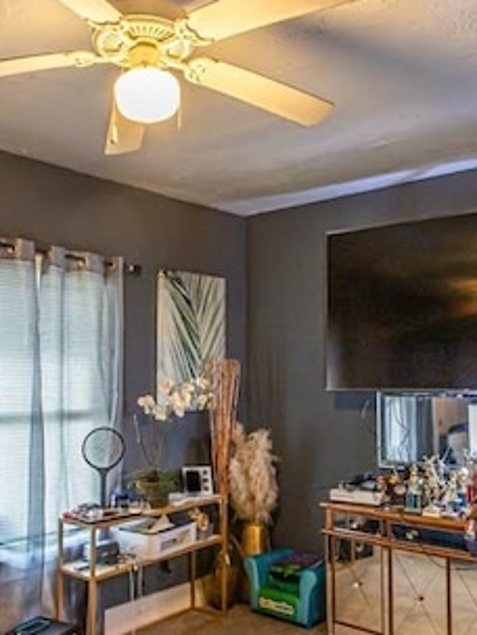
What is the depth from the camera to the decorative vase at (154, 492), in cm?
345.5
